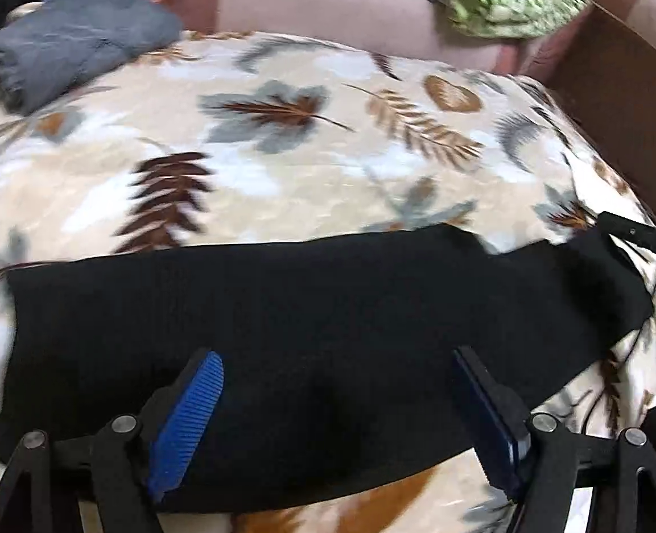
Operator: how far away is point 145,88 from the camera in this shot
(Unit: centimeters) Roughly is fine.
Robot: 29 cm
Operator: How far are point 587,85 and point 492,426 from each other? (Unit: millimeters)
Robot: 1000 mm
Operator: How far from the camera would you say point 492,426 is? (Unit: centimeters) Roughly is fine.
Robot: 8 cm
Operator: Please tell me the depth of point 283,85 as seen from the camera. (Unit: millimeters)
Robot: 364 mm
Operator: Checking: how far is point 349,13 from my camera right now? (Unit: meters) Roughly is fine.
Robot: 0.50 m
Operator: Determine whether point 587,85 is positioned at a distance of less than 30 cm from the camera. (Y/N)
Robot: N
